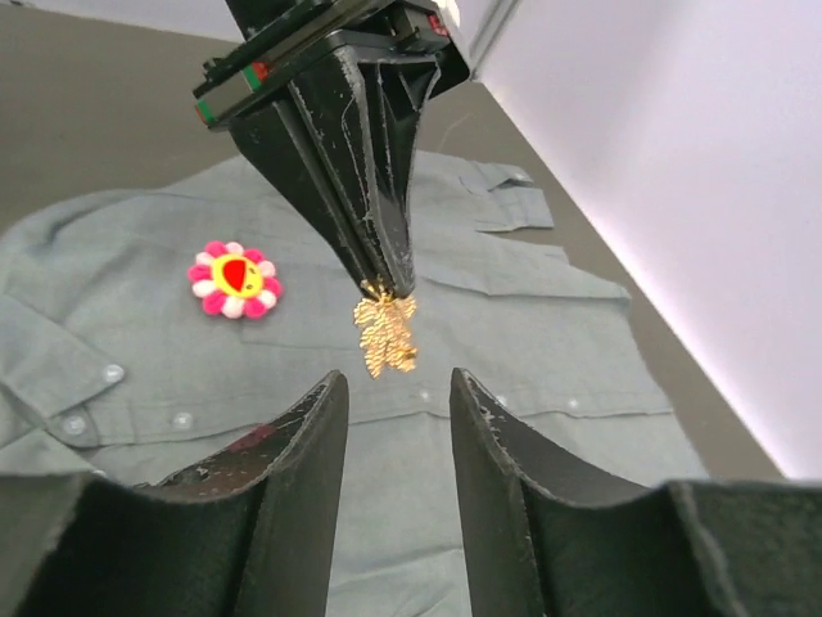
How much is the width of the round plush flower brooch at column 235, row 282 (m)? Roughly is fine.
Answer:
I'd estimate 0.07 metres.
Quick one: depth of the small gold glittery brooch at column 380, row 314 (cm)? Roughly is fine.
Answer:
Close to 18 centimetres.
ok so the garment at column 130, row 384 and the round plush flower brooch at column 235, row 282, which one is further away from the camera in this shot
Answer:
The round plush flower brooch is deeper.
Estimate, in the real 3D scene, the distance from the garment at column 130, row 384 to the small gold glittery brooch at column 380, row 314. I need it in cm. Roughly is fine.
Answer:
roughly 22 centimetres
